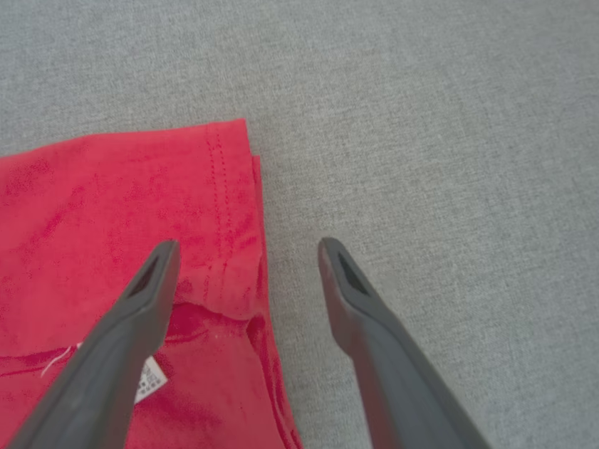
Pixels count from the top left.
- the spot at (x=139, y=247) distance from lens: 15 cm
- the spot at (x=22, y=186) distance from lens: 16 cm
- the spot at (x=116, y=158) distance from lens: 16 cm
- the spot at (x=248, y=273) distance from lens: 15 cm
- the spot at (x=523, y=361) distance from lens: 16 cm
